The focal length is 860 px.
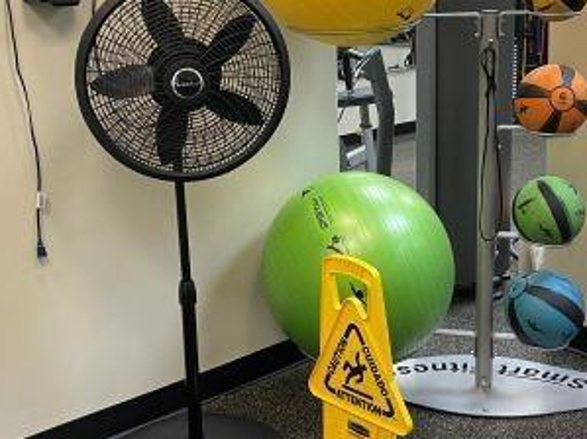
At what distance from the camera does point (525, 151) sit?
19.2ft

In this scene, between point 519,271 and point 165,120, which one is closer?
point 165,120

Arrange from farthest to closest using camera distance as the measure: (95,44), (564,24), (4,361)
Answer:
1. (564,24)
2. (4,361)
3. (95,44)

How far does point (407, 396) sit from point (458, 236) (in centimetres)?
91

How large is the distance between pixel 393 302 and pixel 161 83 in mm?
906

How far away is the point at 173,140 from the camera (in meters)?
2.14

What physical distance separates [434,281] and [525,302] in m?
0.27

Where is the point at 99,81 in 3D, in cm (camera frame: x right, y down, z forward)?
(-46, -33, 202)

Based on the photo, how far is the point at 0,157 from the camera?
7.37 feet

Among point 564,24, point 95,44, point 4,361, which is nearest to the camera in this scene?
point 95,44

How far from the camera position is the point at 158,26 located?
207 cm

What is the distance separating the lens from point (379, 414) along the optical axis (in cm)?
203

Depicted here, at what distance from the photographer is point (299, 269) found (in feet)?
8.18

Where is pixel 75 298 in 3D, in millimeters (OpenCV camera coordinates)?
(-618, 223, 2469)

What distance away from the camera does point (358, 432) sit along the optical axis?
2.15 meters

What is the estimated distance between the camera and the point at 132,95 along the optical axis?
207 centimetres

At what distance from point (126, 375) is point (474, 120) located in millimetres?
1648

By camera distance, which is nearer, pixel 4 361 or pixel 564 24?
pixel 4 361

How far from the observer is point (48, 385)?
2.47m

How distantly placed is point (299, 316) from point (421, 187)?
1.17 meters

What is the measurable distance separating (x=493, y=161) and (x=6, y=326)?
1.47m

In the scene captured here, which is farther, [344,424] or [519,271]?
[519,271]

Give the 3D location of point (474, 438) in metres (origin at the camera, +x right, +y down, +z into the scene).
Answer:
(0.53, 0.64, 2.57)
